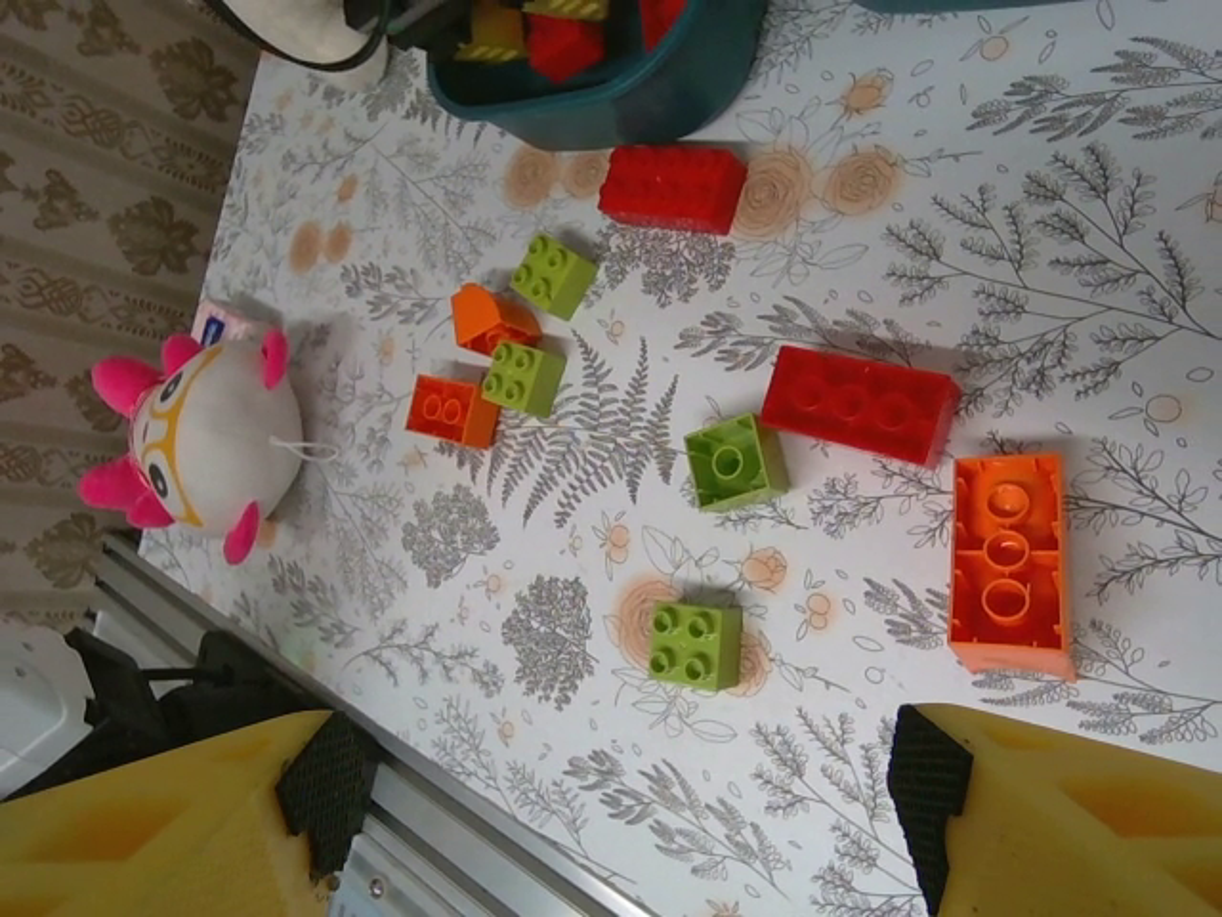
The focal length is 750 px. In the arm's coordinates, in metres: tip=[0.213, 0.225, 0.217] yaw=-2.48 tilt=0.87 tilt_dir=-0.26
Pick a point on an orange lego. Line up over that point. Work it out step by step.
Orange lego: at (1007, 621)
Going straight down, the gripper lands at: (958, 661)
Offset right in the picture ~ 0.018 m
Offset up in the picture ~ 0.012 m
Picture right, in the arm's axes = (cos(yaw), sin(yaw)) = (cos(-2.48), sin(-2.48)) = (-0.789, -0.614)
Picture up, in the arm's axes = (-sin(yaw), cos(yaw)) = (0.614, -0.789)
Move = offset right * picture right + offset up * picture up = 0.018 * (-0.789, -0.614) + 0.012 * (0.614, -0.789) = (-0.007, -0.021) m
New position = tip + move = (0.213, 0.225) + (-0.007, -0.021) = (0.206, 0.204) m
Length of the move = sqrt((-0.007)**2 + (-0.021)**2) = 0.022 m
Lined up already (within 0.02 m)? 0.022 >= 0.02, so no
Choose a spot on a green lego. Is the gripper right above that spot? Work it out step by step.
Green lego: at (554, 276)
Going straight down, the gripper lands at: (958, 661)
Offset right in the picture ~ -0.163 m
Offset up in the picture ~ 0.180 m
Picture right, in the arm's axes = (cos(yaw), sin(yaw)) = (cos(-2.48), sin(-2.48)) = (-0.789, -0.614)
Picture up, in the arm's axes = (-sin(yaw), cos(yaw)) = (0.614, -0.789)
Move = offset right * picture right + offset up * picture up = -0.163 * (-0.789, -0.614) + 0.180 * (0.614, -0.789) = (0.239, -0.042) m
New position = tip + move = (0.213, 0.225) + (0.239, -0.042) = (0.452, 0.183) m
Length of the move = sqrt(0.239**2 + (-0.042)**2) = 0.243 m
Lined up (within 0.02 m)? 0.243 >= 0.02, so no
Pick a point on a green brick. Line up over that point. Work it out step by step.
Green brick: at (697, 640)
Going straight down, the gripper lands at: (958, 661)
Offset right in the picture ~ -0.094 m
Offset up in the picture ~ 0.008 m
Picture right, in the arm's axes = (cos(yaw), sin(yaw)) = (cos(-2.48), sin(-2.48)) = (-0.789, -0.614)
Picture up, in the arm's axes = (-sin(yaw), cos(yaw)) = (0.614, -0.789)
Move = offset right * picture right + offset up * picture up = -0.094 * (-0.789, -0.614) + 0.008 * (0.614, -0.789) = (0.079, 0.051) m
New position = tip + move = (0.213, 0.225) + (0.079, 0.051) = (0.292, 0.276) m
Length of the move = sqrt(0.079**2 + 0.051**2) = 0.094 m
Lined up already (within 0.02 m)? 0.094 >= 0.02, so no
